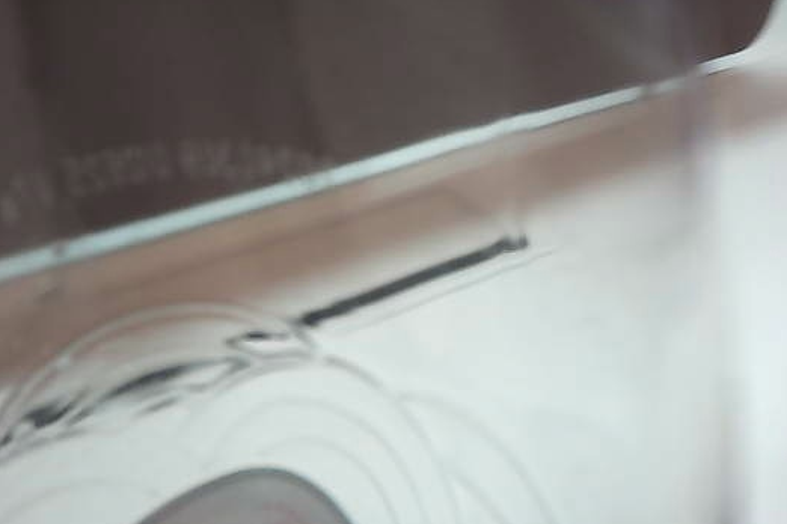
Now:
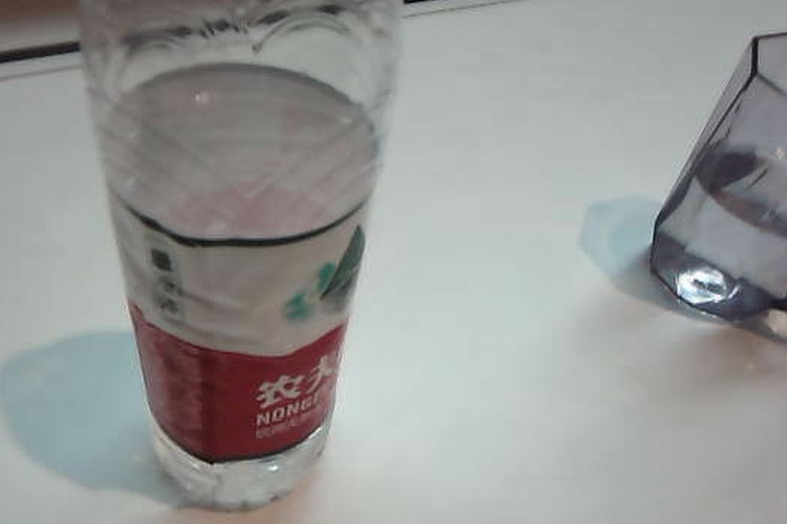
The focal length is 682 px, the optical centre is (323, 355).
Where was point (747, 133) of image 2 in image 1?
out of view
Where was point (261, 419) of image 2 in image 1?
out of view
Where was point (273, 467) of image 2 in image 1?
out of view
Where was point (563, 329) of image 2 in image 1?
out of view
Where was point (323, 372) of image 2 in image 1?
out of view
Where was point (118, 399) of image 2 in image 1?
out of view
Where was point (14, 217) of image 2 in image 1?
out of view
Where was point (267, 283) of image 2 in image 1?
out of view
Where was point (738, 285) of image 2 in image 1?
out of view
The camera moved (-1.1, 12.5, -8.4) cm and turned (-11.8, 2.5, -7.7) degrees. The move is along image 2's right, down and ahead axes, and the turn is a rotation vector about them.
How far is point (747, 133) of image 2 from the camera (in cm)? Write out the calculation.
Same point in image 1: out of view, so can't triangulate
Depth ~ 26.6 cm
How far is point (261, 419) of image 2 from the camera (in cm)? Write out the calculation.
Same point in image 1: out of view, so can't triangulate
Depth ~ 19.3 cm
